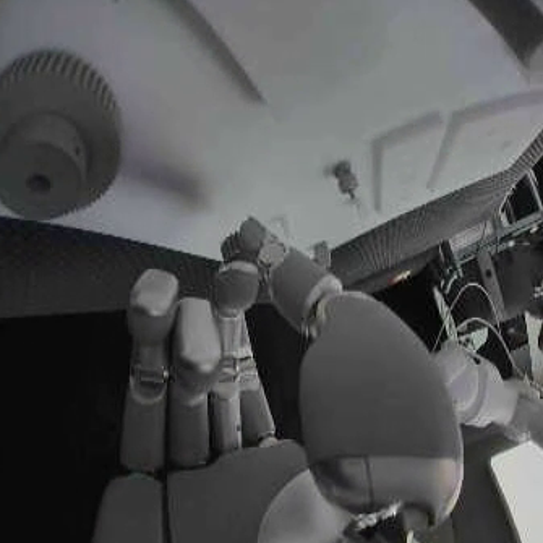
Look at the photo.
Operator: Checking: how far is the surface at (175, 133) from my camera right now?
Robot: 8.8 centimeters
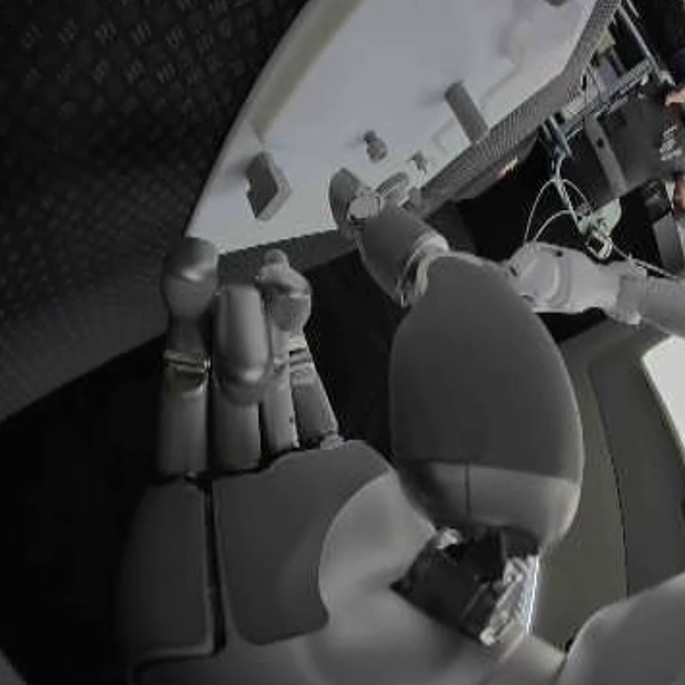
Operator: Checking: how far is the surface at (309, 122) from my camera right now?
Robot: 10.1 centimeters
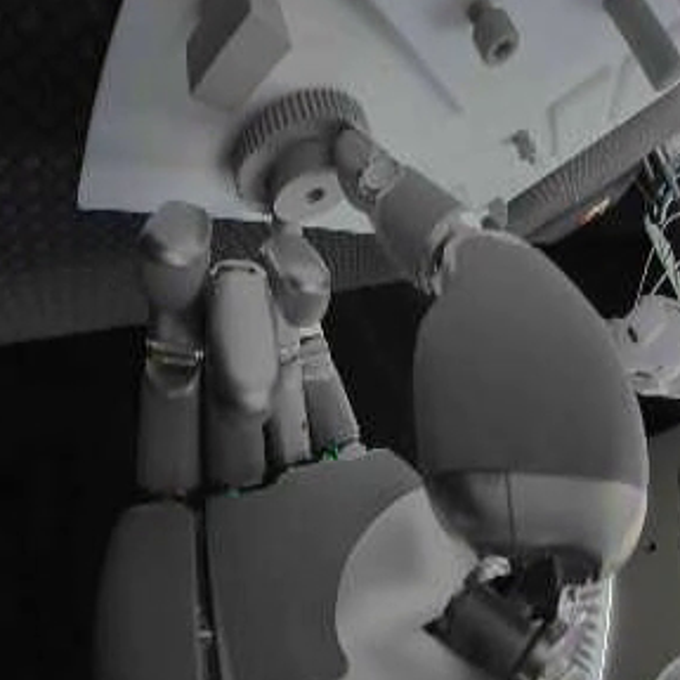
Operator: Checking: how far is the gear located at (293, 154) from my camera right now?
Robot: 10.9 centimeters
